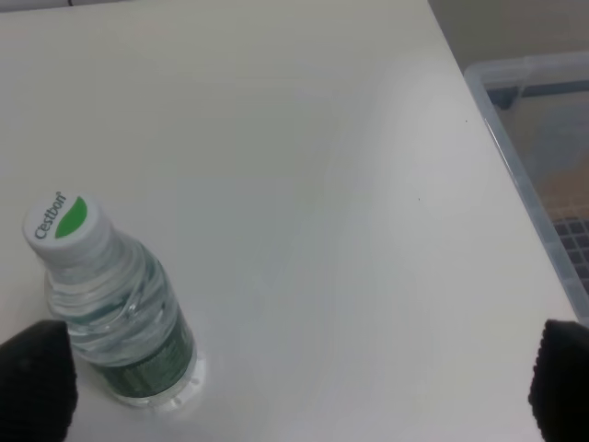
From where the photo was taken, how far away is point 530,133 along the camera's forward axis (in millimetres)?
646

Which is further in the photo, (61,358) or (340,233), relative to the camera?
(340,233)

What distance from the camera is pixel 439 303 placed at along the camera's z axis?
1.353 ft

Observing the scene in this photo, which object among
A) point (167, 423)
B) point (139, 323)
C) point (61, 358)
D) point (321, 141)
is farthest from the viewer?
point (321, 141)

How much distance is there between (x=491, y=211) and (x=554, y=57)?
22.4 cm

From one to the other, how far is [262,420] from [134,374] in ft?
0.314

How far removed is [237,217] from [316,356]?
0.134 m

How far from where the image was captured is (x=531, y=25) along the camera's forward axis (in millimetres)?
783

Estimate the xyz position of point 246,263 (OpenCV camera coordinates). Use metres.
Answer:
(-0.039, 0.032, 0.432)

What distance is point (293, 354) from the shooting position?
389 mm

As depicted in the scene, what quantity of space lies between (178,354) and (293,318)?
9.9 cm

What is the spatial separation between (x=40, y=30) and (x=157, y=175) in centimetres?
25.2

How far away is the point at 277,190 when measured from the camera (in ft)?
1.558

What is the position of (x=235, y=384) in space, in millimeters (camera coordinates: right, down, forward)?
(-41, 109, 377)

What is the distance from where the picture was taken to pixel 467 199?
1.538 ft

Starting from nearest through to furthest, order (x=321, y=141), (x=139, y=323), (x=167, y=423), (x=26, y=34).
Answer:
1. (x=139, y=323)
2. (x=167, y=423)
3. (x=321, y=141)
4. (x=26, y=34)

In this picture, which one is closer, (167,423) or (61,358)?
(61,358)

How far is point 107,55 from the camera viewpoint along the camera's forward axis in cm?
57.8

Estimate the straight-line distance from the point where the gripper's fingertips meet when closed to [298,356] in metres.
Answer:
0.275

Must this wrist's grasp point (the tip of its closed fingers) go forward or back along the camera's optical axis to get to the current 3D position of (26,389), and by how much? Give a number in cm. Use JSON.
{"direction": "back", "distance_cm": 2.2}

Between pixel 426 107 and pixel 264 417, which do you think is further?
pixel 426 107

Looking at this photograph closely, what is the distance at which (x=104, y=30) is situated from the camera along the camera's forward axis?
0.601m

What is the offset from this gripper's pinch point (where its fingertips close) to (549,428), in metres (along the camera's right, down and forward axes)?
(0.050, 0.013, -0.004)

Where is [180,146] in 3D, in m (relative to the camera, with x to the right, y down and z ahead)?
(-0.104, -0.067, 0.504)

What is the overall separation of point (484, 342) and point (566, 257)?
0.339 feet

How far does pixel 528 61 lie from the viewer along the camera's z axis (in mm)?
573

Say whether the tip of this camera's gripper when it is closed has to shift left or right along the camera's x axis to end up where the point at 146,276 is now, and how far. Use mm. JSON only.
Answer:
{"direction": "left", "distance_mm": 78}
